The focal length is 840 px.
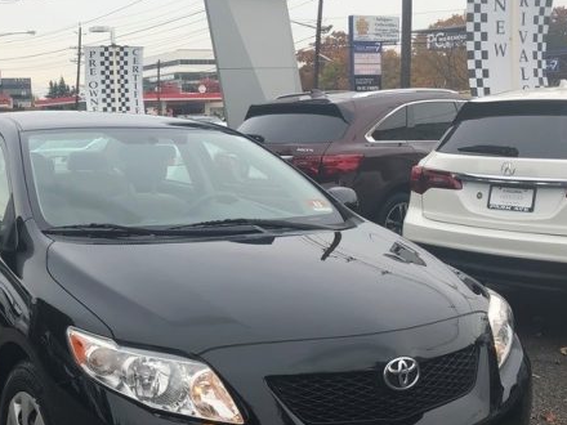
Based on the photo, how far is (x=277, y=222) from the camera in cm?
376

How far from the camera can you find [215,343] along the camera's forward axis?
2.58m

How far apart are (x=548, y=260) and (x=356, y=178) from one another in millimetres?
2636

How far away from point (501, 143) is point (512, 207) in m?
0.47

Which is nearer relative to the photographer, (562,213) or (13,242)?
(13,242)

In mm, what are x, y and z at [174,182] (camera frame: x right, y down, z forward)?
(-507, -141, 3881)

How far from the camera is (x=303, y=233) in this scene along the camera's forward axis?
362cm

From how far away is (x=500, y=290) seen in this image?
5611 mm

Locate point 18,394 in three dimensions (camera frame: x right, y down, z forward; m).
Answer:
(-0.96, 0.66, 2.96)

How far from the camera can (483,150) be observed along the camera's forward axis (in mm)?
5838

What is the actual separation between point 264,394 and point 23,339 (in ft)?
3.11

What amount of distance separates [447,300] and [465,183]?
2892mm

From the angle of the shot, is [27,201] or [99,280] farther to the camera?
[27,201]

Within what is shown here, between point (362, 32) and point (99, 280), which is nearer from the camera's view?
point (99, 280)

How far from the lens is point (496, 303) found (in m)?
3.37

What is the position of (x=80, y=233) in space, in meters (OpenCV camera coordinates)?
(-0.81, 0.08, 3.30)

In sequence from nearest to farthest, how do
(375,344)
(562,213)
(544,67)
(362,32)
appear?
(375,344)
(562,213)
(544,67)
(362,32)

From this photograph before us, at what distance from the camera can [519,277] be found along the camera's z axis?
5.45m

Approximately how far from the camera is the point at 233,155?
14.1ft

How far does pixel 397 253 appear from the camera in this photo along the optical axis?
356cm

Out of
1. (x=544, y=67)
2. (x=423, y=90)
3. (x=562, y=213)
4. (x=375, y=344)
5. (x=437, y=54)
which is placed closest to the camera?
(x=375, y=344)

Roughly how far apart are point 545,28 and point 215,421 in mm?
12729

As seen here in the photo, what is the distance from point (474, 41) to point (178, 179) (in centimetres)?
1038
